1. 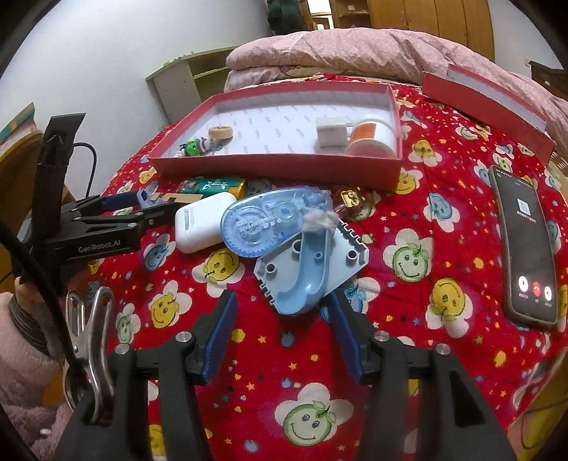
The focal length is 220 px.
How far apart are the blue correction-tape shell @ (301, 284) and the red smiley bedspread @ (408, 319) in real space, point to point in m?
0.067 meters
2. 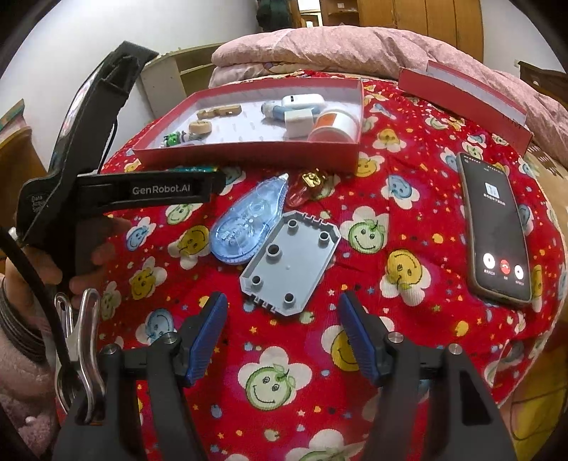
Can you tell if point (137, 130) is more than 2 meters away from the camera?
No
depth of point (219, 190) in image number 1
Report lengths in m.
0.184 meters
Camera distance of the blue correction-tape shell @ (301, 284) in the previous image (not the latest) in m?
0.122 meters
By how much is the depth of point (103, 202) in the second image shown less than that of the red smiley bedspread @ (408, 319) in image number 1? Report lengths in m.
0.021 meters
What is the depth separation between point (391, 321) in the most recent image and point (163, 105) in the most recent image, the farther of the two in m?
1.044 meters
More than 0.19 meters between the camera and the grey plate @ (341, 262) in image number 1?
No
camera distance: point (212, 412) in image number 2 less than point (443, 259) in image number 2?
Yes
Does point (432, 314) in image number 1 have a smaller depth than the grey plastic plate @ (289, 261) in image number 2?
Yes
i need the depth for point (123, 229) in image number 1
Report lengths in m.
0.124 meters
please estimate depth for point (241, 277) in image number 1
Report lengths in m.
0.144 meters
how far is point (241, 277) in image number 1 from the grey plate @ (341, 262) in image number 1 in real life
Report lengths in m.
0.066 meters
